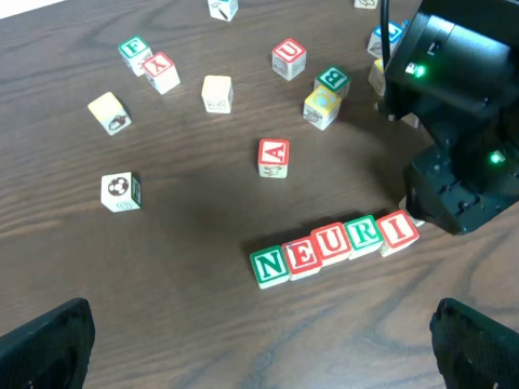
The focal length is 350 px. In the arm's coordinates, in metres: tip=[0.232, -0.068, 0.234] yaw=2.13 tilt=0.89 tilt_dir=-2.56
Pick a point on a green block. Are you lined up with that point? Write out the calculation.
Green block: at (271, 270)
Going straight down, the gripper lands at: (266, 344)
Offset right in the picture ≈ 0.006 m
Offset up in the picture ≈ 0.060 m
Picture right, in the arm's axes = (cos(yaw), sin(yaw)) = (cos(2.13), sin(2.13)) = (-0.531, 0.848)
Picture up, in the arm's axes = (-sin(yaw), cos(yaw)) = (-0.848, -0.531)
Move = offset right × picture right + offset up × picture up = 0.006 × (-0.531, 0.848) + 0.060 × (-0.848, -0.531) = (-0.054, -0.027) m
Goal = tip + move = (0.232, -0.068) + (-0.054, -0.027) = (0.178, -0.095) m
Distance to move = √((-0.054)² + (-0.027)²) = 0.060 m
Lined up (within 0.02 m)? 0.060 ≥ 0.02, so no
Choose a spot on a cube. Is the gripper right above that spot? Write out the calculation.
Cube: at (120, 187)
Going straight down, the gripper lands at: (266, 344)
Offset right in the picture ≈ -0.144 m
Offset up in the picture ≈ 0.143 m
Picture right, in the arm's axes = (cos(yaw), sin(yaw)) = (cos(2.13), sin(2.13)) = (-0.531, 0.848)
Picture up, in the arm's axes = (-sin(yaw), cos(yaw)) = (-0.848, -0.531)
Move = offset right × picture right + offset up × picture up = -0.144 × (-0.531, 0.848) + 0.143 × (-0.848, -0.531) = (-0.045, -0.198) m
Goal = tip + move = (0.232, -0.068) + (-0.045, -0.198) = (0.187, -0.266) m
Distance to move = √((-0.045)² + (-0.198)²) = 0.203 m
Lined up (within 0.02 m)? 0.203 ≥ 0.02, so no
